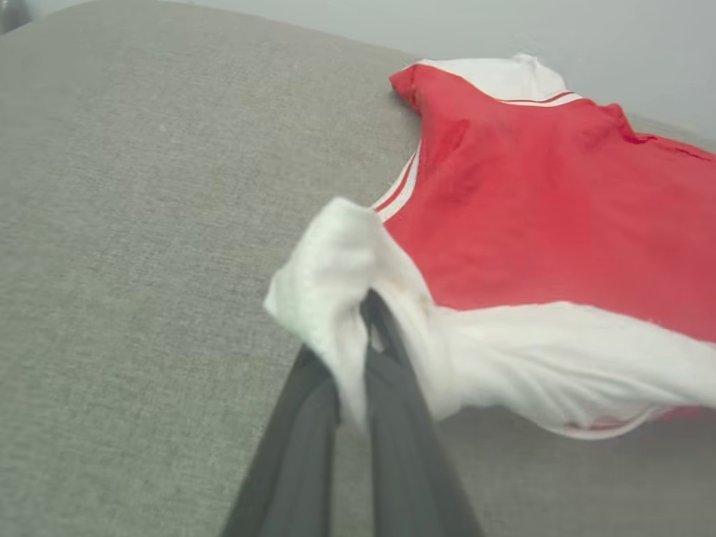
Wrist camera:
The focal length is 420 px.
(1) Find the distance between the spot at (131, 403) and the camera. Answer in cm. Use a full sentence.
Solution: From where the picture was taken, the spot at (131, 403) is about 15.1 cm away.
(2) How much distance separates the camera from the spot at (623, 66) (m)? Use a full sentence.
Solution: The z-distance from the camera to the spot at (623, 66) is 0.566 m.
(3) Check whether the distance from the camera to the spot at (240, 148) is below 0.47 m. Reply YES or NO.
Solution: YES
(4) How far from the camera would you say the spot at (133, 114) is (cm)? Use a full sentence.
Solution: The camera sees the spot at (133, 114) at a depth of 26.0 cm.
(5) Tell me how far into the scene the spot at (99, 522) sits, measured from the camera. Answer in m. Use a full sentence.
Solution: From the viewpoint of this photo, the spot at (99, 522) is 0.130 m away.
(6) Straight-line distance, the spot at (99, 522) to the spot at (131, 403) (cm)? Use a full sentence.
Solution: The distance from the spot at (99, 522) to the spot at (131, 403) is 3.8 cm.
